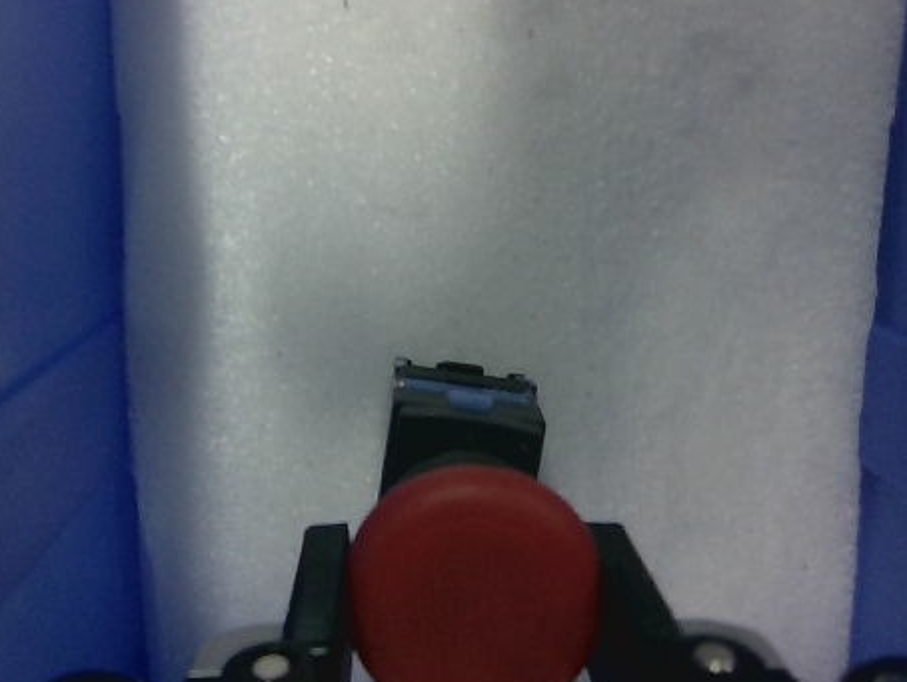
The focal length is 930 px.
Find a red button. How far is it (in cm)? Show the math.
Position in the image: (472, 559)
Edge pixels: (352, 595), (598, 595)
Apparent size = 598 − 352 = 246 px
Actual size ≈ 3.8 cm
Depth = focal length × actual size ÷ apparent size = 930 × 3.8 ÷ 246 = 14.4 cm
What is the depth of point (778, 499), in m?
0.24
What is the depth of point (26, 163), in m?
0.18
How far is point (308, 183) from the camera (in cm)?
22.7
